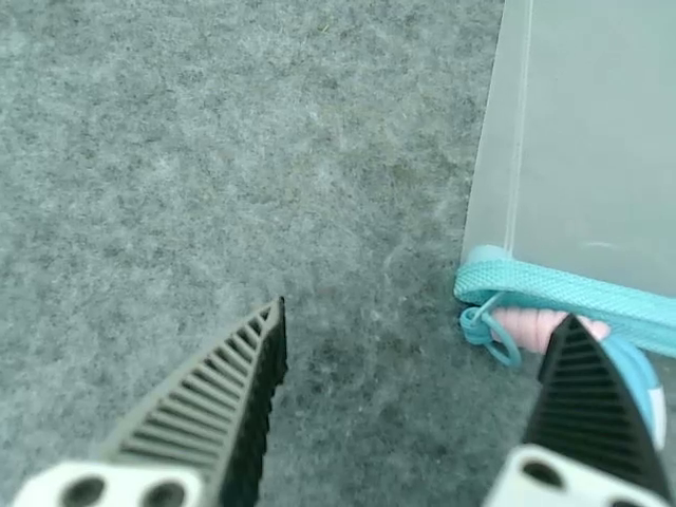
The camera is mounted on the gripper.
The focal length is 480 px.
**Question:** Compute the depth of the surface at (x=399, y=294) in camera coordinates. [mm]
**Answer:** In camera coordinates, the surface at (x=399, y=294) has a depth of 180 millimetres.

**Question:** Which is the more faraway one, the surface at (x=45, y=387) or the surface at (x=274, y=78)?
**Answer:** Comparing the surface at (x=45, y=387) with the surface at (x=274, y=78), the object at greater depth is the surface at (x=274, y=78).

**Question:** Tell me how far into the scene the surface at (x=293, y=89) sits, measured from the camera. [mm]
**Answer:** The surface at (x=293, y=89) sits 214 millimetres from the camera.

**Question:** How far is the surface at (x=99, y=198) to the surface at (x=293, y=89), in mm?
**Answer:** The vector from the surface at (x=99, y=198) to the surface at (x=293, y=89) has a length of 94 millimetres.

